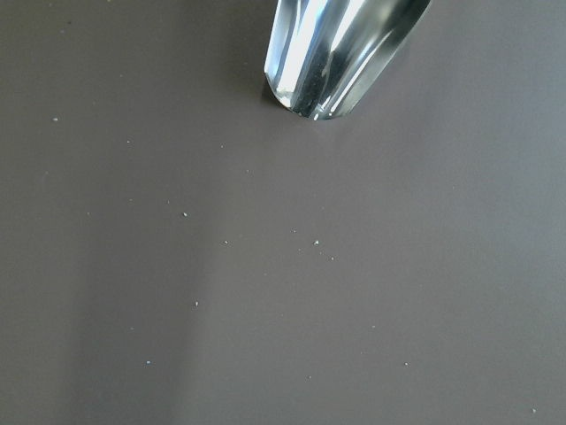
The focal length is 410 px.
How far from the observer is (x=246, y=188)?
0.309 metres

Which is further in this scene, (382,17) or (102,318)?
(102,318)

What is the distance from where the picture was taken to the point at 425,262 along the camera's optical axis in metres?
0.317

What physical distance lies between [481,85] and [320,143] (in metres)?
0.130

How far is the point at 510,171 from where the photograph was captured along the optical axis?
0.314 m

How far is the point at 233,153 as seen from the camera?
12.10 inches

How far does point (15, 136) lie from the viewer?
30.2 centimetres

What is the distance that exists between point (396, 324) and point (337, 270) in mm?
63

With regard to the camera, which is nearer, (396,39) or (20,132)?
(396,39)

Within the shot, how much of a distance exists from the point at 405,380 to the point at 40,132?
1.105ft

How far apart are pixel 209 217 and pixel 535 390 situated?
0.293m

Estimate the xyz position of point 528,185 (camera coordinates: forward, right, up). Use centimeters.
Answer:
(31.5, 18.8, 2.0)

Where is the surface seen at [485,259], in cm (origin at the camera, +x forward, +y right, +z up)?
(31.8, 15.6, -3.8)

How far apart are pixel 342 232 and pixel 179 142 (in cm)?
14.0

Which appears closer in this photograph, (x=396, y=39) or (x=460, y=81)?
(x=396, y=39)

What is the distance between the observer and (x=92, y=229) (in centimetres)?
30.8

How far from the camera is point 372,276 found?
316 millimetres

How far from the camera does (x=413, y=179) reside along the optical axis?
1.024ft

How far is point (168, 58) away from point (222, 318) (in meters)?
0.199

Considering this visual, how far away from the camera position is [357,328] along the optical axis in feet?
1.046

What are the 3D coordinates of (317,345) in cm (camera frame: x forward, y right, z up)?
(31.9, 2.6, -10.5)
